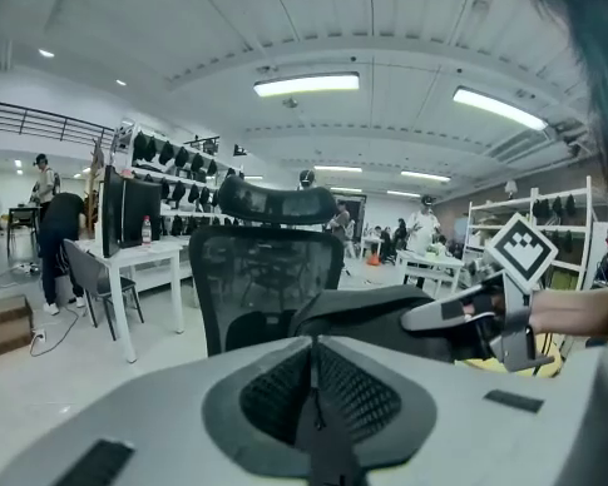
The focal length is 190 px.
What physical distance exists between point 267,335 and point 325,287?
261 millimetres

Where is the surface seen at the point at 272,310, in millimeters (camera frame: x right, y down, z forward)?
(-104, 221, 598)

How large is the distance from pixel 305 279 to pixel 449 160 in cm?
448.4

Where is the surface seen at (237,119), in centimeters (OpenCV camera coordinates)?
(-127.2, -234.5, 313.2)

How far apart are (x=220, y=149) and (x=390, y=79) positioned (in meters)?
3.084

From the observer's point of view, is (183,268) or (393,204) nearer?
(183,268)

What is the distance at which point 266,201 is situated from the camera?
0.567 m

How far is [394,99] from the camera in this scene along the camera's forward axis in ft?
6.695

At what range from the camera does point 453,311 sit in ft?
0.524

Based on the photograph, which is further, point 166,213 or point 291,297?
point 166,213

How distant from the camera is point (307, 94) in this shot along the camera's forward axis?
7.459ft

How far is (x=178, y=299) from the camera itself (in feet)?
4.486

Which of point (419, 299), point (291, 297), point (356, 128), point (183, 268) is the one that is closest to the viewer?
point (419, 299)

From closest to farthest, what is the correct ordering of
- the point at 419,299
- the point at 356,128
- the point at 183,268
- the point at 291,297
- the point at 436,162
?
the point at 419,299 < the point at 291,297 < the point at 183,268 < the point at 356,128 < the point at 436,162

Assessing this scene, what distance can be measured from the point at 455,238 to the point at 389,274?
2.115m

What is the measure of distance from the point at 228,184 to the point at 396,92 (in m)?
2.646

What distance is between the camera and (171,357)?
3.574ft

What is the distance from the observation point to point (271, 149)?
4326 mm

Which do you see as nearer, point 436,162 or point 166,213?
point 166,213

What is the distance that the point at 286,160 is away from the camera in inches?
192.82

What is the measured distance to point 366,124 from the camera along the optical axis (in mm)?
2882

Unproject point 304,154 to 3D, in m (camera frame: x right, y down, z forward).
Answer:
(-0.011, -2.234, 4.512)

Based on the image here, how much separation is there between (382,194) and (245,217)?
4775 millimetres
